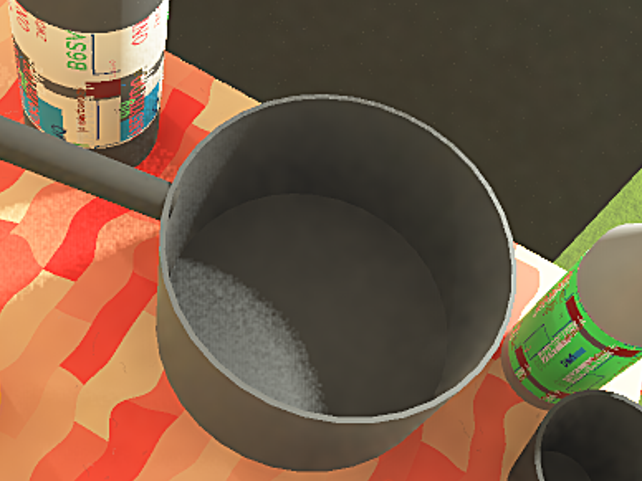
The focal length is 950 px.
[request] What distance is the point at 253,309 from the camera at? Answer in centimeters. Roughly is fine.
[reply] 61
[request] What is the distance between the camera and the cup seen at 596,475? Answer in centimeters. Roughly is fine.
[reply] 60
[request] Tell me the distance from the viewpoint to the point at 121,463. Answer in centimeters. Roughly is fine.
[reply] 56
[request] Tell me the distance from the viewpoint to the point at 386,438. Answer in centimeters. Roughly is fine.
[reply] 53
